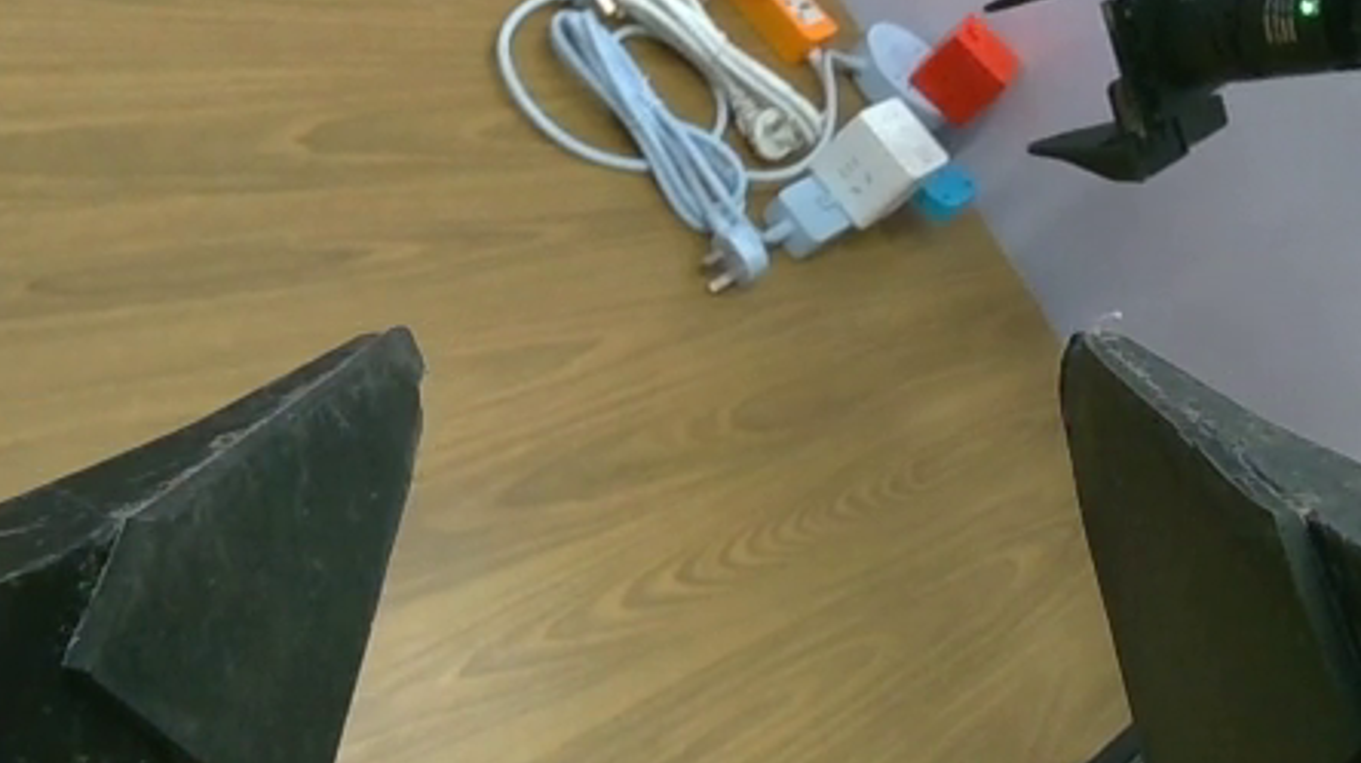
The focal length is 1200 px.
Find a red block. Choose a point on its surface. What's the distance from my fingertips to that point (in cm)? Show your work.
Where the fingertips would meet: pixel (740, 350), depth ~ 14.9 cm
Red block: pixel (967, 72), depth ~ 96.2 cm
Forward = object depth - fingertip depth = 96.2 - 14.9 = 81.3 cm
Right of the fingertips ~ 15.0 cm
Down from the fingertips ~ -13.5 cm
Total distance = sqrt(forward**2 + right**2 + down**2) = sqrt(81.3**2 + 15.0**2 + (-13.5)**2) = 83.8 cm
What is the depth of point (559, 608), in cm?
54.6
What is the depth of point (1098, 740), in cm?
71.2
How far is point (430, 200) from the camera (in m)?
0.642
